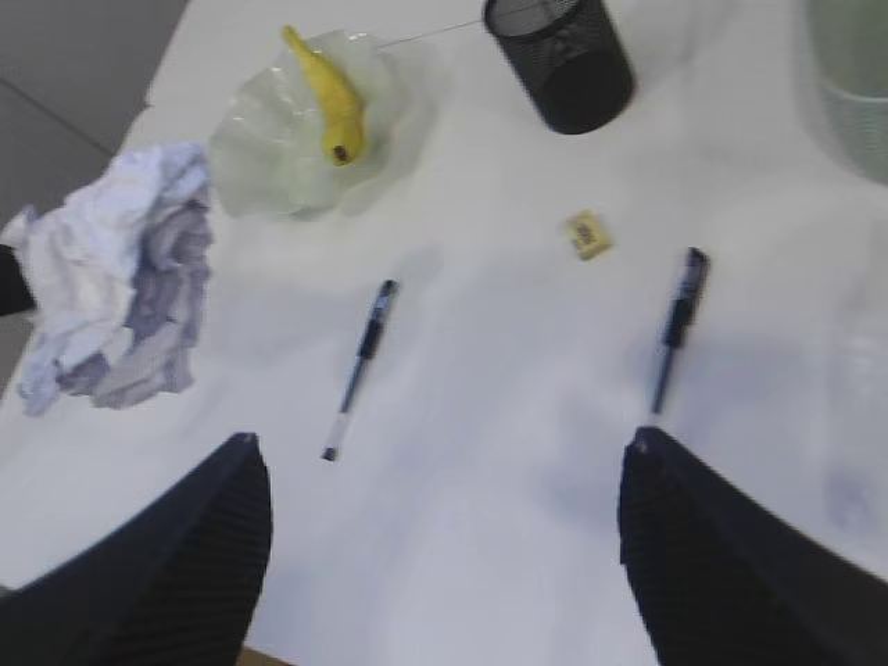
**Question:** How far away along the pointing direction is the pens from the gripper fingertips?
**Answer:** 14.8 inches.

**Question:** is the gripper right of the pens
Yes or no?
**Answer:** Yes.

